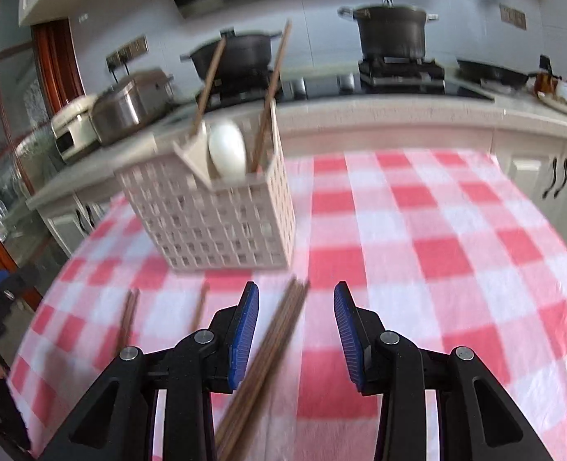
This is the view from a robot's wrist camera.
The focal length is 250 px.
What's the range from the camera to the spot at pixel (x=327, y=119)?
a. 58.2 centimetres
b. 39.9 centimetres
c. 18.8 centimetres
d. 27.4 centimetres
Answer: b.
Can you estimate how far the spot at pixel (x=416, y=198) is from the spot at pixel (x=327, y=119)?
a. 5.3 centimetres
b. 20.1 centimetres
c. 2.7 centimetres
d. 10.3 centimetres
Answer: b.
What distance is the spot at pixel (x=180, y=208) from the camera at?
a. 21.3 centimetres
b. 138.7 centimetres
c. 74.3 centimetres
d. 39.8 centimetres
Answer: a.
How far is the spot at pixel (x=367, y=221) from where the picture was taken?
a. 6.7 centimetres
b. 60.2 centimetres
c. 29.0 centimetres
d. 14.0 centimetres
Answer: c.
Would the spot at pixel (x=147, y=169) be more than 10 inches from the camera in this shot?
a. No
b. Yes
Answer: a.
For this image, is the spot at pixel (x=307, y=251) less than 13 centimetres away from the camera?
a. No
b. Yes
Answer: a.
